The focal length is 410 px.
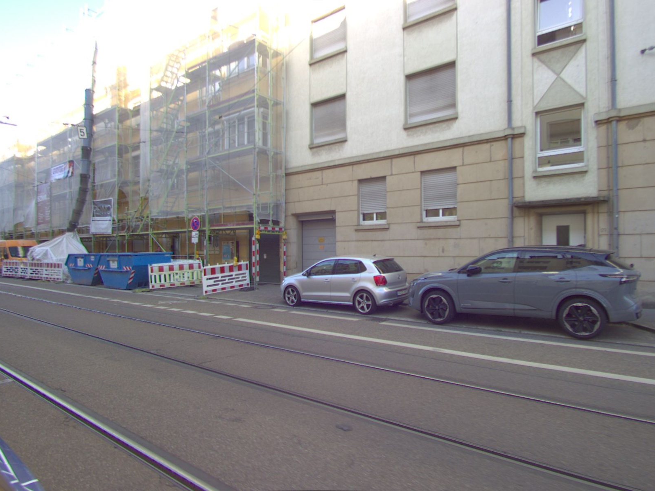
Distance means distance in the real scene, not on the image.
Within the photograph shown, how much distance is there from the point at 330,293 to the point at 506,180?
5.93 meters

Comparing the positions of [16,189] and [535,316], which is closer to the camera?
[535,316]

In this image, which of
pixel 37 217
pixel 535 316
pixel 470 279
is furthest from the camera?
pixel 37 217

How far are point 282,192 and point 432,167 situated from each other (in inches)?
254

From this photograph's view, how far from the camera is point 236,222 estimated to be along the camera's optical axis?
18863 mm

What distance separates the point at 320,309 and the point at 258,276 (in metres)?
4.89

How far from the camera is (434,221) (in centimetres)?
1292

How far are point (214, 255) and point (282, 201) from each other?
5174 mm

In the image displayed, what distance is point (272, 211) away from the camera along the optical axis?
16.1 m

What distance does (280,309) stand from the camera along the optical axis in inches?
450

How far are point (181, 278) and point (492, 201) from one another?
12.3 m

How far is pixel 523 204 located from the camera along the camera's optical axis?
36.2 ft

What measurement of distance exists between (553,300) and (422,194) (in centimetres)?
648

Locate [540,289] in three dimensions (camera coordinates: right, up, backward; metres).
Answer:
(3.95, -0.79, -7.63)

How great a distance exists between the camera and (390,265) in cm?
1036

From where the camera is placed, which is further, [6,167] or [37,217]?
[6,167]

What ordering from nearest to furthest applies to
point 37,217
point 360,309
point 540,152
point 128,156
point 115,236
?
point 360,309 < point 540,152 < point 115,236 < point 128,156 < point 37,217

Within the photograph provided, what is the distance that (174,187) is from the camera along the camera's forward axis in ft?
61.4

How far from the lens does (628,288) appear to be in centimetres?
688

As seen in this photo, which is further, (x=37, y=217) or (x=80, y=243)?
(x=37, y=217)

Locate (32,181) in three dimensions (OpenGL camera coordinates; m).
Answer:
(-24.46, 5.14, -33.36)

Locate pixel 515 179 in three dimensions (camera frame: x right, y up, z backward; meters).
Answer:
(5.25, 1.79, -11.54)

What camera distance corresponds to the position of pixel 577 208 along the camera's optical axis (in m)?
10.6
